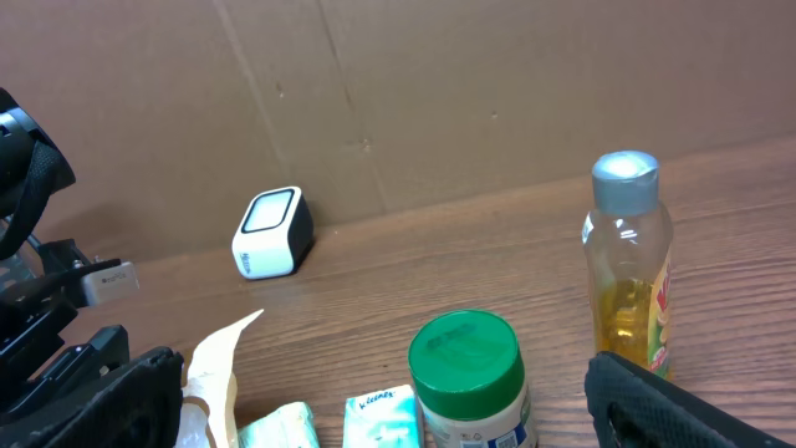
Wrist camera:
> Left of the end effector or right of it, where's the jar at x=465, y=359? Format: JSON
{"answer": "right"}
> How far is the bottle at x=626, y=234 in front of your fingers, counting only the gripper's forward direction? Use inches. Format: JSON
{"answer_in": 4.7}
> can u tell if the bottle at x=626, y=234 is left or right of gripper
Format: JSON
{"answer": "right"}
> How far ahead of your fingertips is the jar at x=465, y=359, counting only the way the gripper faces? Use inches. Format: JSON
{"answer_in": 4.1}
